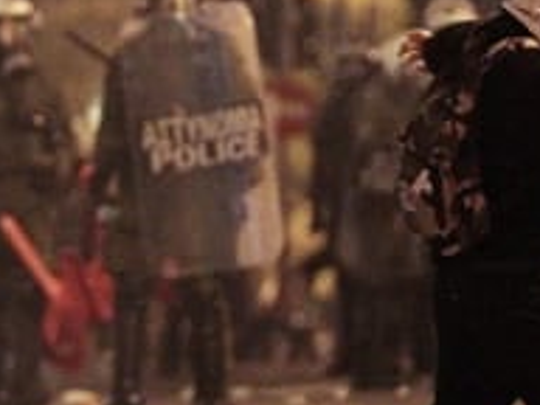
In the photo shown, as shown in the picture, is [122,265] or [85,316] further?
[85,316]

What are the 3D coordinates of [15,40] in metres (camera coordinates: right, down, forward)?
(-1.25, -0.80, 24.34)

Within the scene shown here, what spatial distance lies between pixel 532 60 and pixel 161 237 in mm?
10859

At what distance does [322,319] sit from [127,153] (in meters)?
25.4

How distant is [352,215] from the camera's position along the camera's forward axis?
26571 millimetres

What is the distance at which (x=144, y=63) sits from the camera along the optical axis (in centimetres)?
2260

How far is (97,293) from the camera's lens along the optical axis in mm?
27270

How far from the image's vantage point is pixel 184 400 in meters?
25.6

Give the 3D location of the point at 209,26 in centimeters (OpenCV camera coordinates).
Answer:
(-28, -80, 2267)

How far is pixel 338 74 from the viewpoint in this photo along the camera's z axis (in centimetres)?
2827

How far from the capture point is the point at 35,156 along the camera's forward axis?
2449 centimetres

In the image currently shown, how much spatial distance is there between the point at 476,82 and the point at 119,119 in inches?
429

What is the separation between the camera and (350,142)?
87.7ft

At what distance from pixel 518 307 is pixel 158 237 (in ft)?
35.3

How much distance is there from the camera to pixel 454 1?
2613cm

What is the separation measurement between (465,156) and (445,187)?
89 mm

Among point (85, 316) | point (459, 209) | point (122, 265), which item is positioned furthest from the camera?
point (85, 316)

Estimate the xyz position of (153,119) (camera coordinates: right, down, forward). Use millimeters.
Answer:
(-534, -380, 22666)

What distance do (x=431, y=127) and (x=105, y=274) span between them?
13.1 meters

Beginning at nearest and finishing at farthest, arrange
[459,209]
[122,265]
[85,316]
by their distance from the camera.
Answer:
[459,209] < [122,265] < [85,316]

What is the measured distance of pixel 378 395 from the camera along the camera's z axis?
2586cm

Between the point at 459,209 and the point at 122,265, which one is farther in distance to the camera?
the point at 122,265
